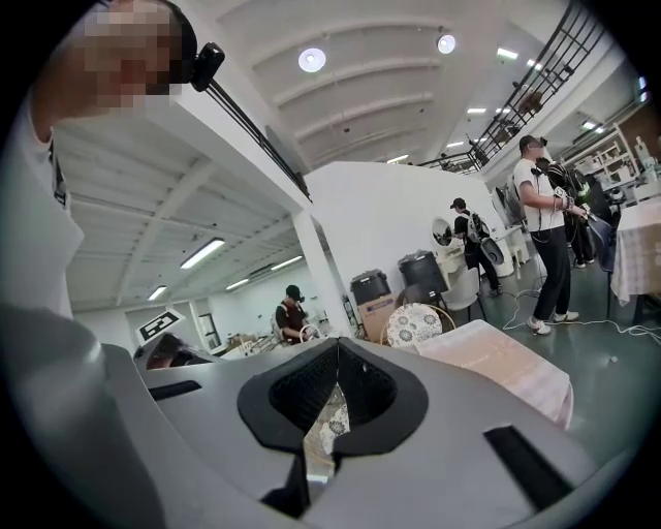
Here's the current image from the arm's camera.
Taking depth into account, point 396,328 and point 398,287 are 194.9 cm apart.
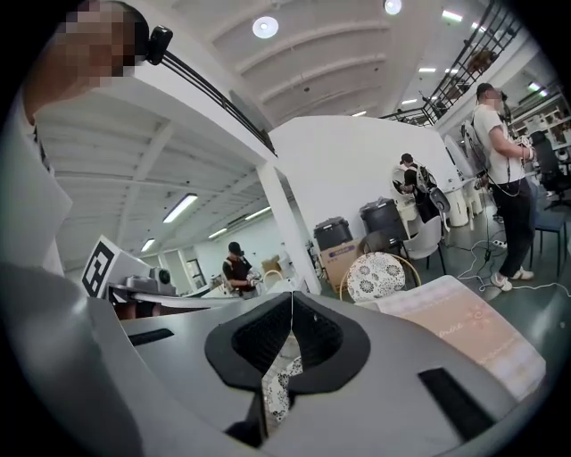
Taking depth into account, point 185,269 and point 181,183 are 456.4 cm apart.
